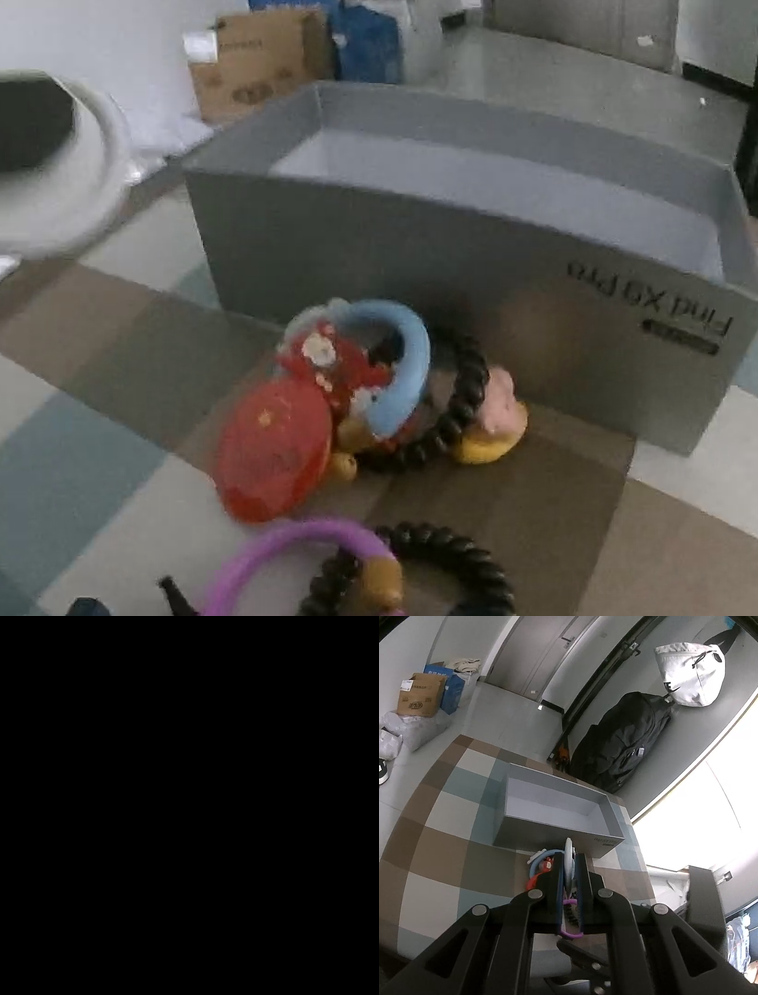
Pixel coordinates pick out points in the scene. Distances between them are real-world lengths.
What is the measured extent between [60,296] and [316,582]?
189mm

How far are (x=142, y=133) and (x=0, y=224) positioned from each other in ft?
3.899

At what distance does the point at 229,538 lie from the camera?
0.142 meters

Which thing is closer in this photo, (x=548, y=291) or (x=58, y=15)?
(x=548, y=291)

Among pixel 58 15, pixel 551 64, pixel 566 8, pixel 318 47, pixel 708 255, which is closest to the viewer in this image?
pixel 708 255

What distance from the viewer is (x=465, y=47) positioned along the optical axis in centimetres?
208.0

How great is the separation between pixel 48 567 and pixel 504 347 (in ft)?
0.504

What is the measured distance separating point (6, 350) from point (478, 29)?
8.500 ft

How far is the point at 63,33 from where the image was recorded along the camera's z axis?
88.9 centimetres

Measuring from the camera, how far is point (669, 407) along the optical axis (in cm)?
15.5

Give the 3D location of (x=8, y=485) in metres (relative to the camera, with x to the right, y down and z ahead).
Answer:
(-0.124, 0.054, 0.155)

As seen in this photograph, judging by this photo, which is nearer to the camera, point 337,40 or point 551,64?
point 337,40

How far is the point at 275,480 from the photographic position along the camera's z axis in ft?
0.454

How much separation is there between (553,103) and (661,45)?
3.016ft

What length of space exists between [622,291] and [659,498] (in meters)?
0.063

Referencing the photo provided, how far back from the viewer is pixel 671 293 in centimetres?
13.6

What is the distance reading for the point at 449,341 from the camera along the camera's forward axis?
16.0 centimetres

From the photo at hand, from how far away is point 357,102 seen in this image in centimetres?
24.8

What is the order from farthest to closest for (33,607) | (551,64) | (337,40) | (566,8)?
(566,8) → (551,64) → (337,40) → (33,607)

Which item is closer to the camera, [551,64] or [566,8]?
[551,64]

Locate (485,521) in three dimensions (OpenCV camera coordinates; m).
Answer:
(0.030, 0.056, 0.146)

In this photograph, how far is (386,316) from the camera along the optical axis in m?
0.160

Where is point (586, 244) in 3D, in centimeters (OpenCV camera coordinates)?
(5.3, -1.8, 14.1)
